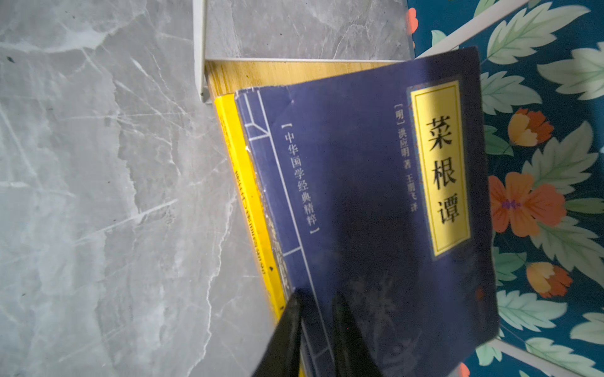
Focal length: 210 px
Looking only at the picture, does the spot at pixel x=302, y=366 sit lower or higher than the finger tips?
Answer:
lower
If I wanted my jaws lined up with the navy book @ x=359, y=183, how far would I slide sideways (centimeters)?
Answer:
2.3 right
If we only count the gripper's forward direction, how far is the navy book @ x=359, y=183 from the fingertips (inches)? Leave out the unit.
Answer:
1.2
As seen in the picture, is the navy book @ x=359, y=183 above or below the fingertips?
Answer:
above
